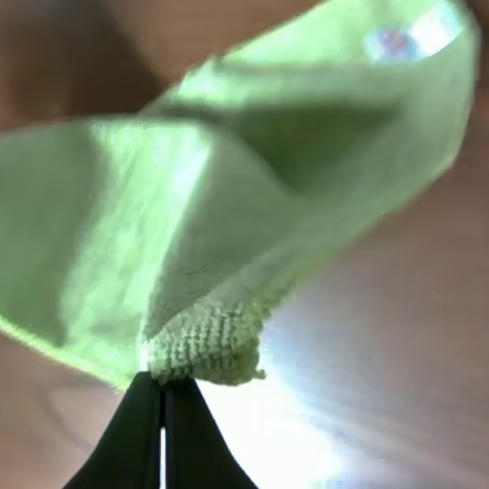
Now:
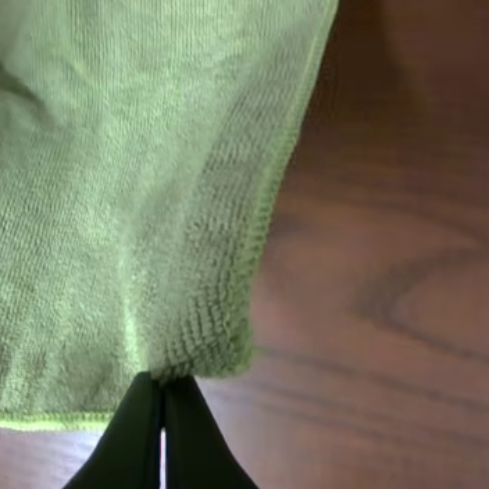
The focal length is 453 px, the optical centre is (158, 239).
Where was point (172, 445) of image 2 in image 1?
on the gripper
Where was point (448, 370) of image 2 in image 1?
out of view
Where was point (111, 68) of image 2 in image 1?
[292, 337]
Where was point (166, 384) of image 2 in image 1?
on the gripper
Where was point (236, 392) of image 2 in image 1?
out of view
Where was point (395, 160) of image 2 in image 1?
out of view
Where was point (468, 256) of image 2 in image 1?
out of view
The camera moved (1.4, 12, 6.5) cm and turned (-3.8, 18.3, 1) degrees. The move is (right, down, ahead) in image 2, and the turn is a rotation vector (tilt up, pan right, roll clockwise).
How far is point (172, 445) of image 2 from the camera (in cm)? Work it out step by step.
Same point in image 1: it moves with the camera, so can't triangulate
Estimated depth: about 6.5 cm
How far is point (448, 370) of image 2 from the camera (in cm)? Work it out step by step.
Same point in image 1: out of view, so can't triangulate
Estimated depth: about 20.5 cm
